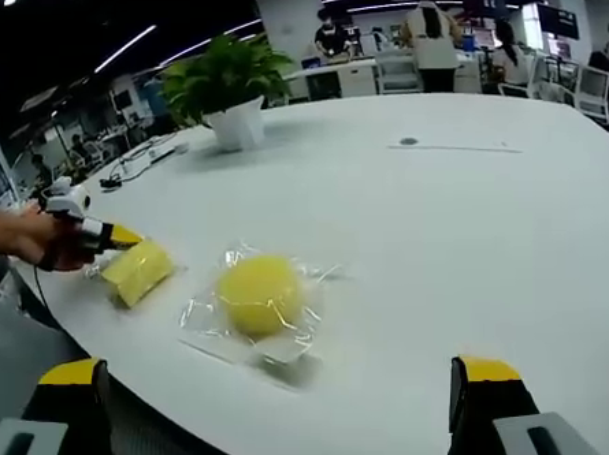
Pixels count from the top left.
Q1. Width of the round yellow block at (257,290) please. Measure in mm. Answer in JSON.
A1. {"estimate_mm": 72}

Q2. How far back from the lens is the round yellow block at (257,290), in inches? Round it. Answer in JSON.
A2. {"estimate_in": 10}

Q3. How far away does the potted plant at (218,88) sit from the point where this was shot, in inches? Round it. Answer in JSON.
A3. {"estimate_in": 26}

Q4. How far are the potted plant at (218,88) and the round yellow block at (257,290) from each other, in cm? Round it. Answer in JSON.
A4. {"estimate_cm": 60}

